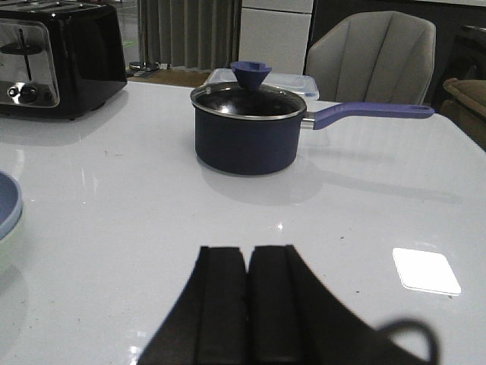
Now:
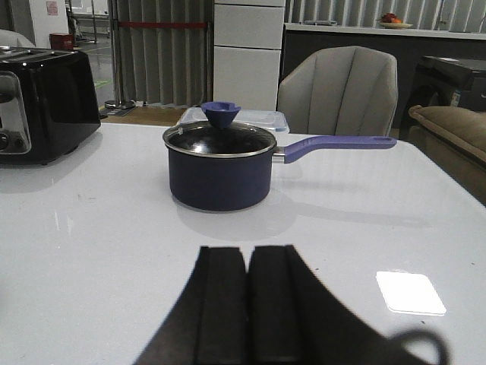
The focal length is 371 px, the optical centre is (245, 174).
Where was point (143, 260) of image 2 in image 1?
[167, 218]
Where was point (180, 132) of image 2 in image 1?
[208, 92]
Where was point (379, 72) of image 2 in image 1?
[416, 40]
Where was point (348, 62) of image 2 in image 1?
[384, 28]
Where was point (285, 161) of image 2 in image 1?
[315, 127]
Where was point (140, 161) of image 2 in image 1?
[166, 121]
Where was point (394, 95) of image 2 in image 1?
[430, 65]
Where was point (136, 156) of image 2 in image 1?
[161, 116]
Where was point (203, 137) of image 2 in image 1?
[232, 98]
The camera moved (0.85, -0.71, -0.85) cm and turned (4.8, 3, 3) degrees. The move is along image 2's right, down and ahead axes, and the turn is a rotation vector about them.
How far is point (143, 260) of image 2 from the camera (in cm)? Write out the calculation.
Same point in image 1: (167, 218)
Lens distortion: small
With the camera's turn undone = (167, 218) rotated by (-4.8, -3, -3) degrees = (149, 255)
Disparity in x = 149 - 143 = 6 px, too small to triangulate
Depth ~ 43.4 cm
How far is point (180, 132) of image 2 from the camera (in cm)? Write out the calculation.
Same point in image 1: (208, 92)
Lens distortion: small
With the camera's turn undone = (208, 92) rotated by (-4.8, -3, -3) degrees = (186, 126)
Disparity in x = 186 - 180 = 6 px, too small to triangulate
Depth ~ 55.3 cm
